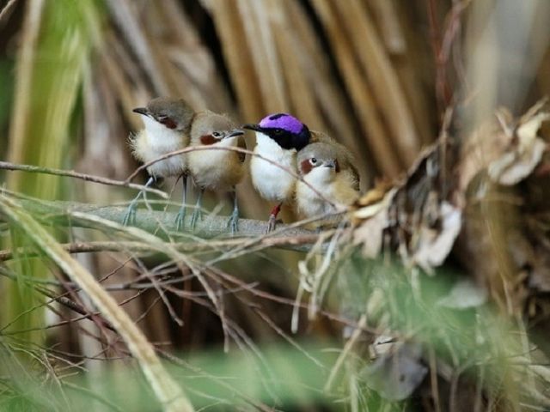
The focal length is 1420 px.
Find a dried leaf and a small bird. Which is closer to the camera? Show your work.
Dried leaf: at (521, 154), depth ≈ 63.9 cm
Small bird: at (161, 143), depth ≈ 71.9 cm
Compare the depths: 63.9 < 71.9
Closer to the camera: dried leaf
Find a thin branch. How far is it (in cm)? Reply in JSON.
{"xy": [165, 218], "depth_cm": 67.6}
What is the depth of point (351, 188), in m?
0.72
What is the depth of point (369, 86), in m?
0.86
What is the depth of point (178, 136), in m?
0.72
